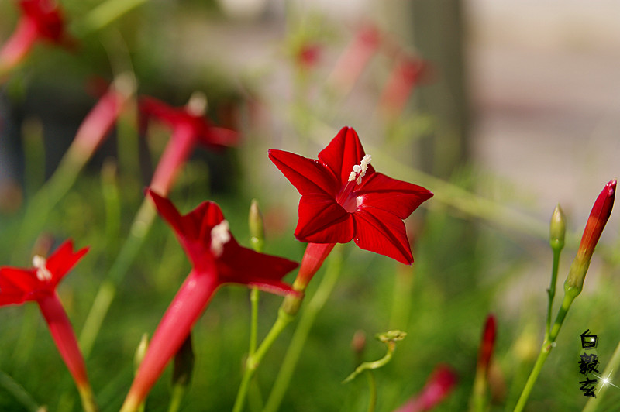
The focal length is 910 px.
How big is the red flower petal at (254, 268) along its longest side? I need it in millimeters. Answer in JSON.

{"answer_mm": 10}

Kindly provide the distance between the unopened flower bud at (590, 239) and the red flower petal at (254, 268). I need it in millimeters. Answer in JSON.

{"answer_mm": 44}

